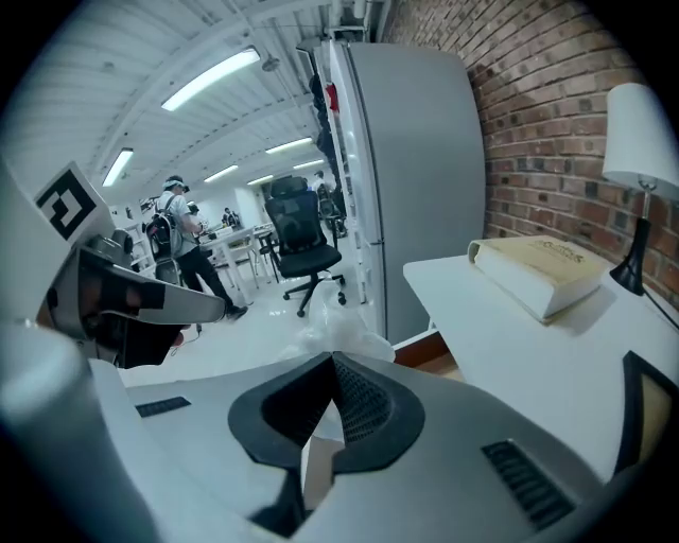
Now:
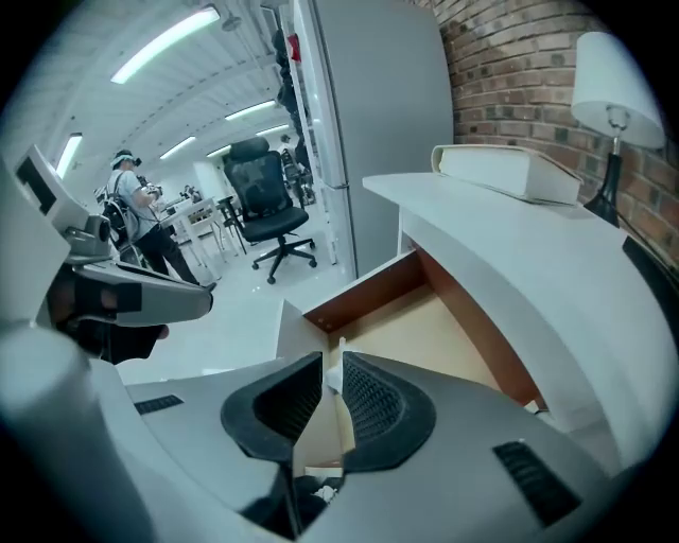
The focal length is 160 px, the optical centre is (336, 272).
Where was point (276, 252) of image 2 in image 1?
[308, 286]
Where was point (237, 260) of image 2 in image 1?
[269, 287]
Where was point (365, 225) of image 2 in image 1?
[397, 277]
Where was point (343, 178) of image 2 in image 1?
[378, 234]
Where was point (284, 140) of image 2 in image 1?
[320, 176]
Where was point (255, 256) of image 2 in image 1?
[287, 286]
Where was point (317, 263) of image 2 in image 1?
[346, 301]
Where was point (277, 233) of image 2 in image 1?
[311, 271]
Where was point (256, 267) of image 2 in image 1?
[287, 298]
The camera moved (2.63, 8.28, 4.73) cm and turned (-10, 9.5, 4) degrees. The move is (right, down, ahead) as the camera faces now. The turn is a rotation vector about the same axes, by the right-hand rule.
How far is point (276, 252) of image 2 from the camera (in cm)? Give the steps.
Same point in image 1: (308, 286)
Lens distortion: small
Corrected for the turn = (308, 286) rotated by (10, -9.5, -4) degrees = (280, 261)
Disparity in y = 261 − 252 = 9 px, too small to triangulate
Depth by eye ≈ 143.6 cm
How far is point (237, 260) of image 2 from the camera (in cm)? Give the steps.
Same point in image 1: (269, 287)
Lens distortion: too large to triangulate
Depth by eye ≈ 173.7 cm
